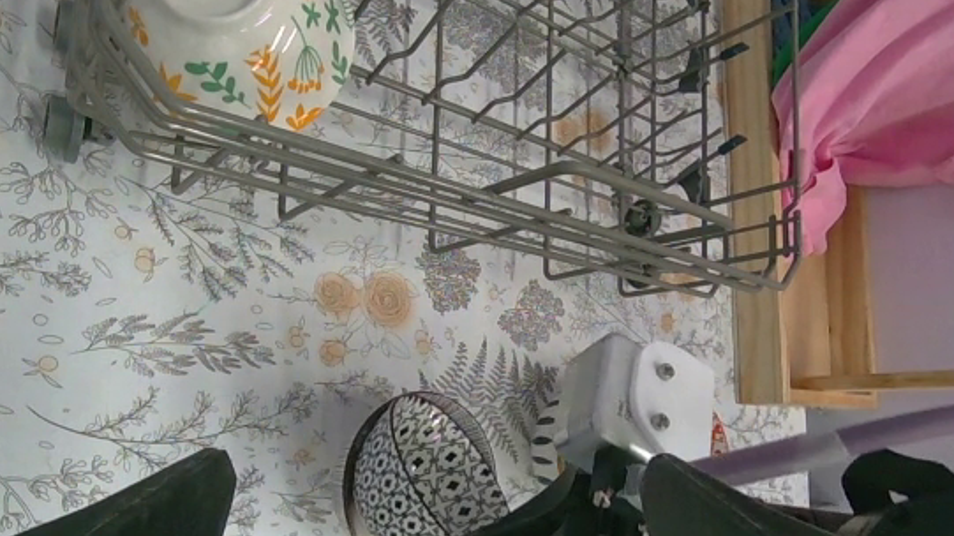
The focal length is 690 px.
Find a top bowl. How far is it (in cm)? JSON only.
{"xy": [242, 22], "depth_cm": 30.3}
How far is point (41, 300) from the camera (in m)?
0.349
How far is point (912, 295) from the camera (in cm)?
82.1
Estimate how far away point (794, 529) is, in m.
0.091
